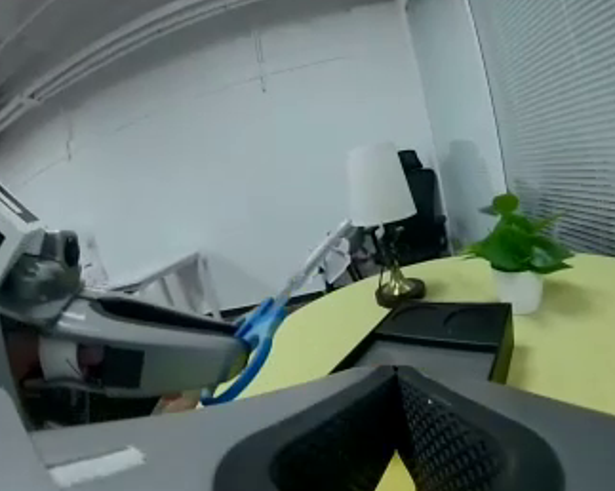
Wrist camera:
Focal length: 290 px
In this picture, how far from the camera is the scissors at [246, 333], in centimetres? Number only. 18.7
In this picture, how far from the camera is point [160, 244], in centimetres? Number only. 304.6
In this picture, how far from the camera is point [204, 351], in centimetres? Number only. 15.6
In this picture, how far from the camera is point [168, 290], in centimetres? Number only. 309.1
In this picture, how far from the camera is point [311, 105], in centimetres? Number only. 244.9
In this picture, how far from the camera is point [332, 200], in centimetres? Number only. 259.0
